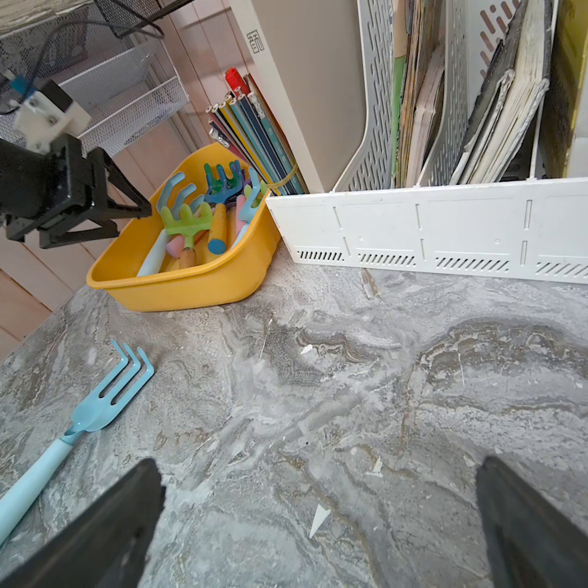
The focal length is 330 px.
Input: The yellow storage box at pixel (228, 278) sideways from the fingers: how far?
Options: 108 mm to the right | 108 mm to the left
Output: 108 mm to the left
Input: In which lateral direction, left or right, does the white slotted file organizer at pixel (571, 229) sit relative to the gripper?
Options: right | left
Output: right
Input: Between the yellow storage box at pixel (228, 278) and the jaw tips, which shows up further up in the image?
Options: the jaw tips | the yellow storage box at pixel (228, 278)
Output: the yellow storage box at pixel (228, 278)
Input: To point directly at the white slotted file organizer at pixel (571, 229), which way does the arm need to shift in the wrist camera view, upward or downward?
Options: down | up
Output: up
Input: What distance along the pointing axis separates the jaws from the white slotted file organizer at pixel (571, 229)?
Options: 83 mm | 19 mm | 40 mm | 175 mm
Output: 175 mm
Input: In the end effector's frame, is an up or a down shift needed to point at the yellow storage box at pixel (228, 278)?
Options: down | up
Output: down
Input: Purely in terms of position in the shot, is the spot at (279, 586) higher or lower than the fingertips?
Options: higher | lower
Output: lower
